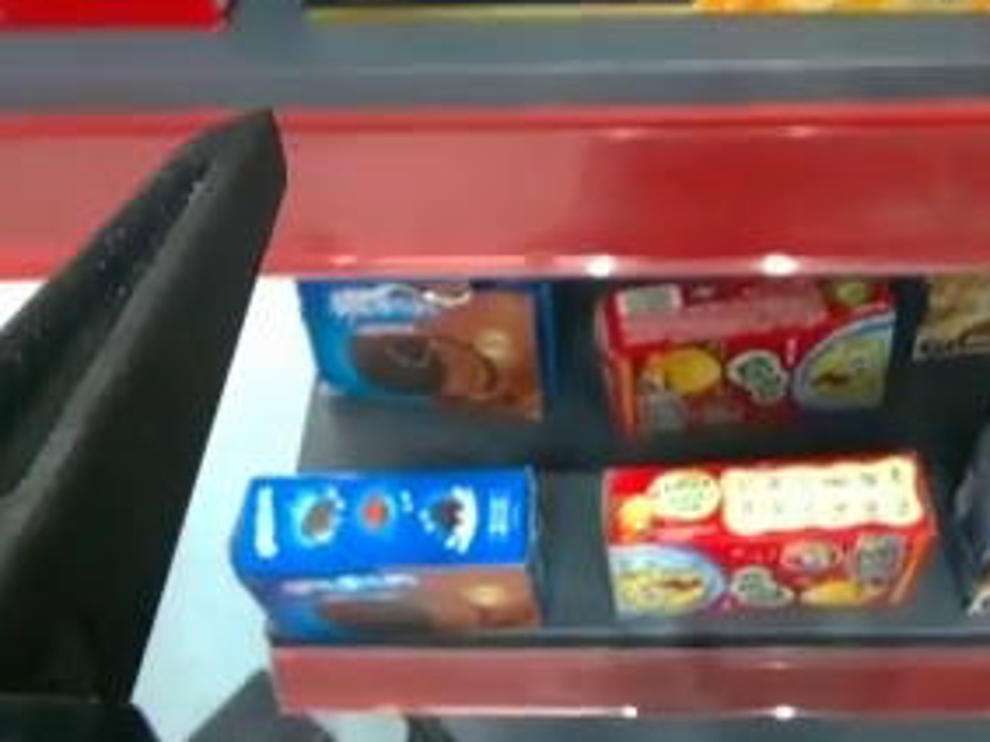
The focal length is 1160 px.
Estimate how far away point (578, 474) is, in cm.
61.5
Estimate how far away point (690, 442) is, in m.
0.625
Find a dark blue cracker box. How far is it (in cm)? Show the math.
Position in the image: (393, 551)
Edge pixels: (232, 559), (533, 552)
Apparent span = sqrt((533 - 232)**2 + (559 - 552)**2) = 301 px
Physical span ~ 13.9 cm
Distance from the camera = focal length * physical span / apparent span = 1160 * 13.9 / 301 = 53.6 cm
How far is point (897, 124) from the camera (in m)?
0.251
